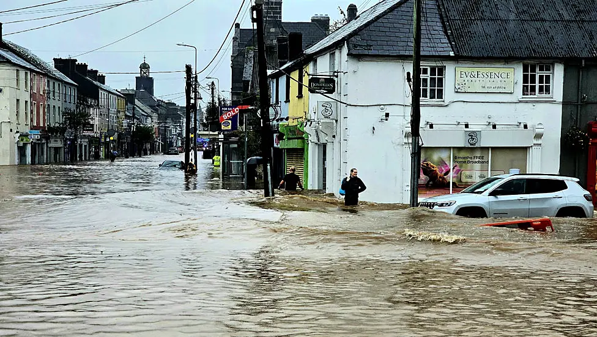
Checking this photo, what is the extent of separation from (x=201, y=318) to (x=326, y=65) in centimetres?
2176

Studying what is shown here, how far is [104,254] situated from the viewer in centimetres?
1186

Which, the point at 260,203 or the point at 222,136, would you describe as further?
the point at 222,136

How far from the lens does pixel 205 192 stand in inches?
1110

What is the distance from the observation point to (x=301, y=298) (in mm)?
8375

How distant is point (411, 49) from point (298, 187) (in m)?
9.41

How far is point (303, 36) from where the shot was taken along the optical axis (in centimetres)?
6656

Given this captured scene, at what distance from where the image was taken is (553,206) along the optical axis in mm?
17547

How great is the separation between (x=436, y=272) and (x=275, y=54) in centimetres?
4454

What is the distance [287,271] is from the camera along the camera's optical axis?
10359 mm

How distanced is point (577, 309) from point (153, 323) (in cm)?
463

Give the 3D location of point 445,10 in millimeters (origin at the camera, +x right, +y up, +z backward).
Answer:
(5489, 5900, -26891)

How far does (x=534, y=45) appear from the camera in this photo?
25.7 meters

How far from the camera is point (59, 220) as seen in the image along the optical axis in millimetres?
17781

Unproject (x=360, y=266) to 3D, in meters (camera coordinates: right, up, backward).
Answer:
(0.94, -1.48, -10.95)

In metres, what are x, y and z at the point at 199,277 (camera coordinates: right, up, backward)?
(-1.34, -1.47, -9.79)

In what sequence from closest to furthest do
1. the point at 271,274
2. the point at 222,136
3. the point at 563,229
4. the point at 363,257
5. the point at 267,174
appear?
the point at 271,274 → the point at 363,257 → the point at 563,229 → the point at 267,174 → the point at 222,136

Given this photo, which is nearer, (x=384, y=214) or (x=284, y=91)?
(x=384, y=214)

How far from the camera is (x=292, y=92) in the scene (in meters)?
35.4

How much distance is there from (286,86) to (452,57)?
43.0 feet

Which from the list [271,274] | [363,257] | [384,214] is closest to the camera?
[271,274]

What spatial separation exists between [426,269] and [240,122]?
3622 cm

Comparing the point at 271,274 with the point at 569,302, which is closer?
the point at 569,302
